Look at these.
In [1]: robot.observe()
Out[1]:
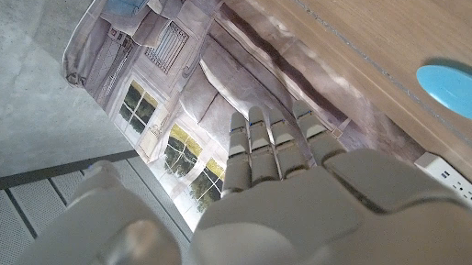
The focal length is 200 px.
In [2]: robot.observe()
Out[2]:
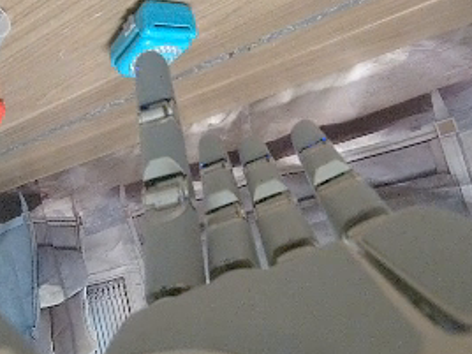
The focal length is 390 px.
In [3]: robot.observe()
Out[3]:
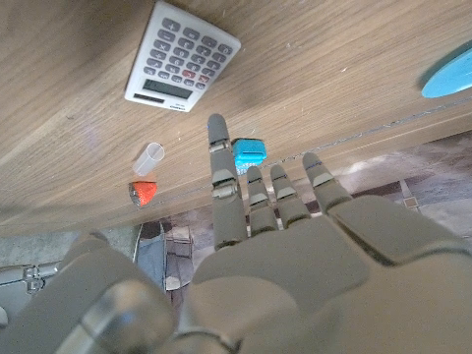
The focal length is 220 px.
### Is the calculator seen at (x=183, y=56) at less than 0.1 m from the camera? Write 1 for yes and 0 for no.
0

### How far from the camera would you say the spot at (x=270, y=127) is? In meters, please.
0.296 m

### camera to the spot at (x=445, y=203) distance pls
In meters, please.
0.527 m

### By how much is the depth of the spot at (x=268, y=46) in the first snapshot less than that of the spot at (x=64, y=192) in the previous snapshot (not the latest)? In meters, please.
0.192 m

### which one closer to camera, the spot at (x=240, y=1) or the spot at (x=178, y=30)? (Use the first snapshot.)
The spot at (x=240, y=1)

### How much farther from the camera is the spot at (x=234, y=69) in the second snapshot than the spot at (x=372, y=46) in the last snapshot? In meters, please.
0.355 m

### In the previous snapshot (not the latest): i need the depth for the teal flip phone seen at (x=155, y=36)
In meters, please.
0.306 m

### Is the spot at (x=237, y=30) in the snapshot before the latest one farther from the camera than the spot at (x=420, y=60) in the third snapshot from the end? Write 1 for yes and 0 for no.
1

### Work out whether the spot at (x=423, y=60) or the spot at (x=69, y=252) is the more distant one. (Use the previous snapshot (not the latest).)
The spot at (x=69, y=252)

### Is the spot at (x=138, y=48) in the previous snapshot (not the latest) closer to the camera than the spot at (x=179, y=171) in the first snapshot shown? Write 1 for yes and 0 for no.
1

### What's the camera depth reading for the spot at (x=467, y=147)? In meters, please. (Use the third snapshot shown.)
0.507 m

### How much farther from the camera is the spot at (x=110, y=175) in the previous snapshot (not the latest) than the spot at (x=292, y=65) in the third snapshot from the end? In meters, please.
0.145 m

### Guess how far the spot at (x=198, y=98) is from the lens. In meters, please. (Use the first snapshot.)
0.778 m

